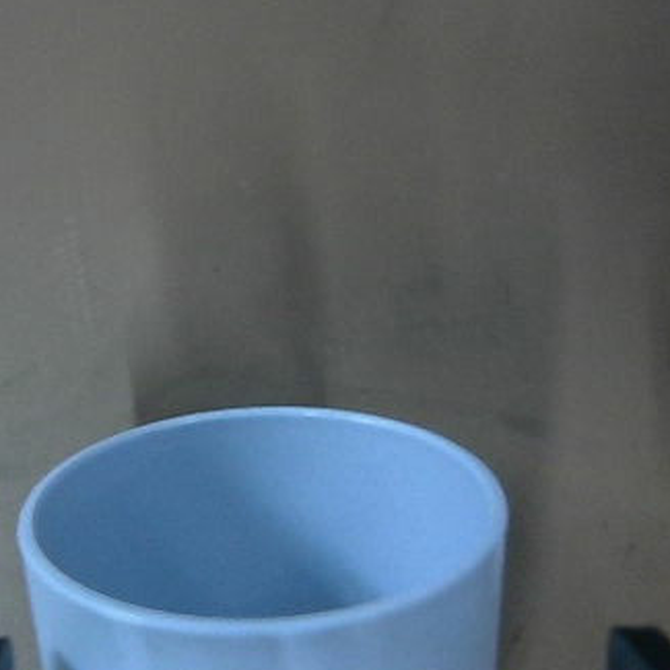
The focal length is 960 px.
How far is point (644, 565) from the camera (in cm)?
20.5
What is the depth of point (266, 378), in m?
0.20
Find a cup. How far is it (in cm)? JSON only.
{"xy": [262, 584], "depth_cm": 19.4}
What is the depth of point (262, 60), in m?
0.19
